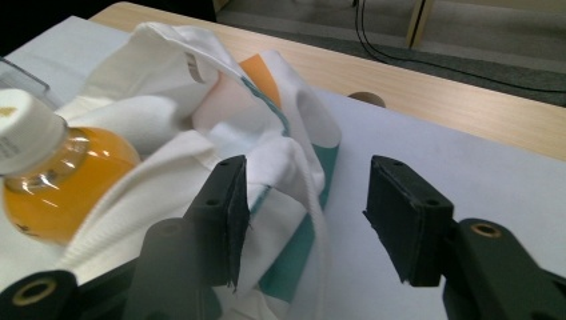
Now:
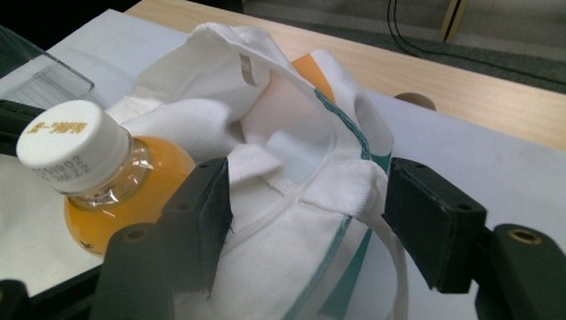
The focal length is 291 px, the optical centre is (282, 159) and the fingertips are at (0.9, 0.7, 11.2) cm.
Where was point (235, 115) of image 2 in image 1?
[184, 110]
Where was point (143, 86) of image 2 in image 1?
[94, 85]
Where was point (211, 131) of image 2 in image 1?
[158, 124]
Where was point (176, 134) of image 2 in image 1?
[124, 128]
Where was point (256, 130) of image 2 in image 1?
[204, 123]
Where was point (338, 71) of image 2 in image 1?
[284, 69]
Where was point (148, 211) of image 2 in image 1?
[87, 194]
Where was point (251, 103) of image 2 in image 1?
[200, 99]
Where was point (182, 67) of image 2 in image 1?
[130, 66]
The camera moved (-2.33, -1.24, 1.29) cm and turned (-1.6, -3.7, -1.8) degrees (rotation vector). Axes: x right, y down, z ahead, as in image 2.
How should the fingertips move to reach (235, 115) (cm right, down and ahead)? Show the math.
In image 1: (184, 110)
Lens distortion: small
With the camera's turn undone = (184, 110) rotated by (1.6, 3.7, 1.8) degrees = (206, 100)
Shift in x = 206 - 235 = -29 px
Pixels from centre = 206 - 282 = -76 px
Depth = (focal length * move right - pixels from centre * move ahead) / shift = (291 * (-2.33) - (-76) * 1.29) / (-29) = (-678.03 - (-98.04)) / (-29) = -579.99 / (-29) = 20.0 cm
Right of the camera = (x - centre x) * depth / focal length = (235 - 282) * 20.0 / 291 = -3.2 cm
Down from the camera = (y - centre y) * depth / focal length = (115 - 159) * 20.0 / 291 = -3.0 cm
From the fingertips = (right, down, depth) - fingertips = (-3.2, -3.0, 20.0) - (0.9, 0.7, 11.2) = (-4.1, -3.7, 8.8) cm
If I closed now, would that point be between the fingertips? no
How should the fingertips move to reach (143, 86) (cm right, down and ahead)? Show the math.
In image 1: (94, 85)
Lens distortion: small
With the camera's turn undone = (94, 85) rotated by (1.6, 3.7, 1.8) degrees = (121, 74)
Shift in x = 121 - 143 = -22 px
Pixels from centre = 121 - 282 = -161 px
Depth = (focal length * move right - pixels from centre * move ahead) / shift = (291 * (-2.33) - (-161) * 1.29) / (-22) = (-678.03 - (-207.69)) / (-22) = -470.34 / (-22) = 21.4 cm
Right of the camera ≈ -10.3 cm
Down from the camera ≈ -5.5 cm
From the fingertips = (right, down, depth) - fingertips = (-10.3, -5.5, 21.4) - (0.9, 0.7, 11.2) = (-11.2, -6.2, 10.2) cm
If I closed now, would that point be between the fingertips? no
